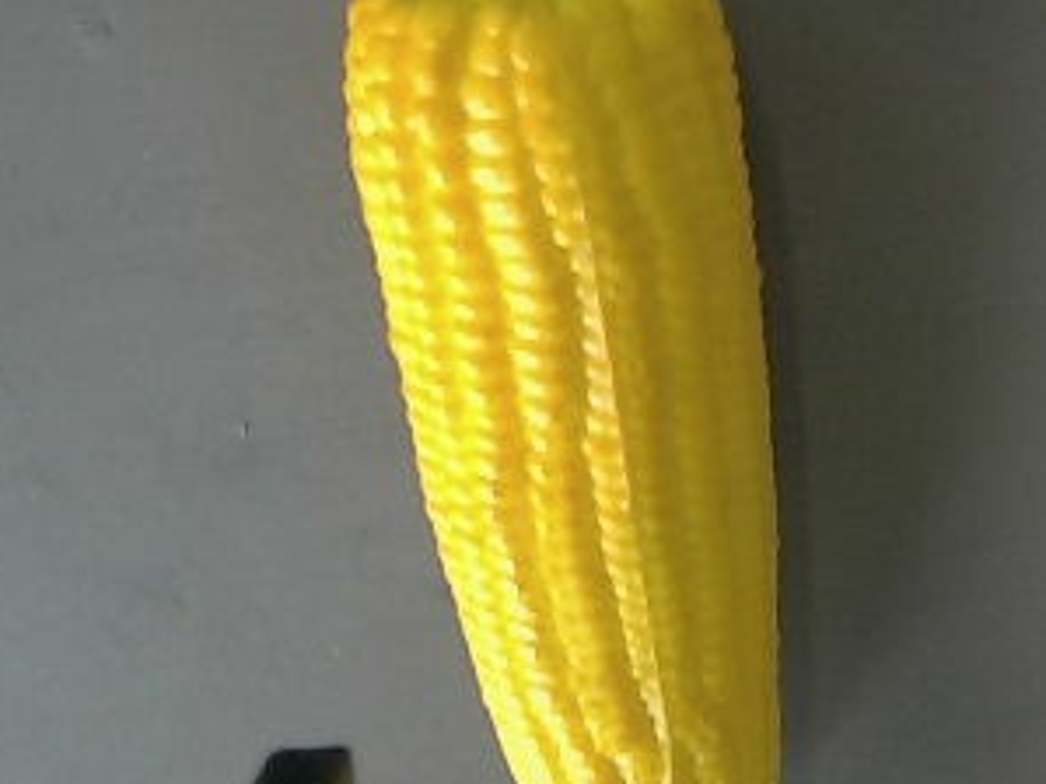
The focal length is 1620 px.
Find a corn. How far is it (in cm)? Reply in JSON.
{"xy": [543, 113], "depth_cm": 19.3}
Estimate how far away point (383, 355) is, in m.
0.252
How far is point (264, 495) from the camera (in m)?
0.258
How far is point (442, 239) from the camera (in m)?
0.201
